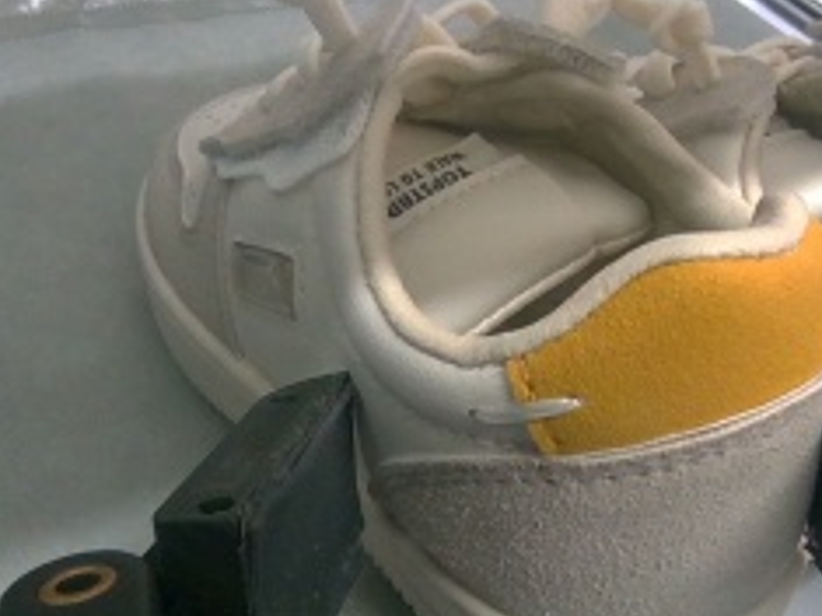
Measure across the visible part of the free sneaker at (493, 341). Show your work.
Real size ≈ 5.6 cm
Endpoints: (364, 471), (683, 152)
Apparent size = sqrt((683 - 364)^2 + (471 - 152)^2) = 451 px
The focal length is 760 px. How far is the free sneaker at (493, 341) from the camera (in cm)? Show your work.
Distance from the camera = focal length * real size / apparent size = 760 * 5.6 / 451 = 9.4 cm
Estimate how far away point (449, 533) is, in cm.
9.2
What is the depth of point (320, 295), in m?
0.10
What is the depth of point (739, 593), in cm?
9.2
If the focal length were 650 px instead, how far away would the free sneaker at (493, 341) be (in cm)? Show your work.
Distance from the camera = focal length * real size / apparent size = 650 * 5.6 / 451 = 8.1 cm
